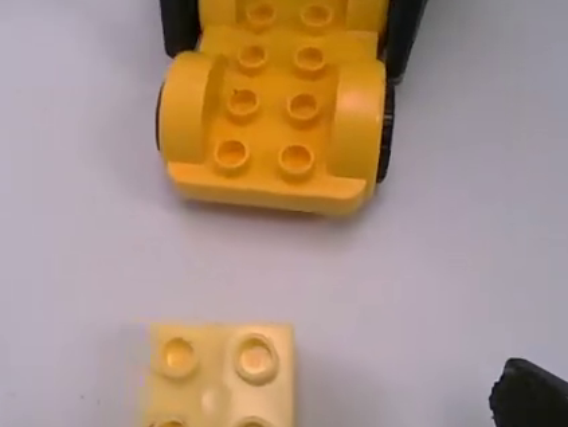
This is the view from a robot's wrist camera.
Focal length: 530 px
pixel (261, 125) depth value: 0.136 m
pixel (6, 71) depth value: 0.175 m
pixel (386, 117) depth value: 0.130 m
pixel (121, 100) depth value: 0.166 m
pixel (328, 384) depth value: 0.127 m
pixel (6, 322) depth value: 0.136 m
